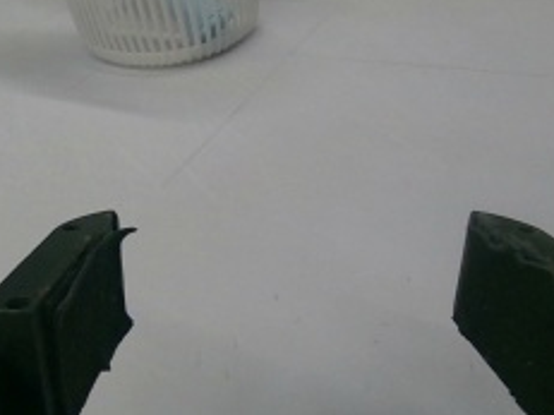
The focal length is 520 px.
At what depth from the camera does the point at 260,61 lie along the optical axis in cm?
31.8

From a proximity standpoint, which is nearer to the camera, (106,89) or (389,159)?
(389,159)

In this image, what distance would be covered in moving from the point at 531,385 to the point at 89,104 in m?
0.280

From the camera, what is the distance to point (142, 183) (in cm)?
23.7

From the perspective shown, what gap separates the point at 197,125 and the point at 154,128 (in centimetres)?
2.3

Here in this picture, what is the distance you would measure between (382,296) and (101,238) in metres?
0.112

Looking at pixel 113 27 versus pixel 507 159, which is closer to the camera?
pixel 507 159

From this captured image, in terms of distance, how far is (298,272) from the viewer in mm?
186

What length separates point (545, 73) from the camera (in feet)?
0.883

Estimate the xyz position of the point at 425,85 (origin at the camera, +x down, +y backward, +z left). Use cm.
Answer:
(-6.2, -27.4, -7.6)

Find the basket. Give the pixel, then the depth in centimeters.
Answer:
(154, 3), 29.6 centimeters

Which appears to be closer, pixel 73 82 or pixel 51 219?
pixel 51 219

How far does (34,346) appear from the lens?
66 millimetres

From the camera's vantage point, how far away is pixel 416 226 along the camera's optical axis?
0.198 metres

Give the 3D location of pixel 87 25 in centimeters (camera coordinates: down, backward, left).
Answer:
(-11.6, -33.0, 12.1)

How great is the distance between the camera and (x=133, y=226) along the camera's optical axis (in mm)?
215

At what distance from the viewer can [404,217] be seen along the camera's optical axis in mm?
202

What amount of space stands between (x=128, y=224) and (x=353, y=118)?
11.9 centimetres
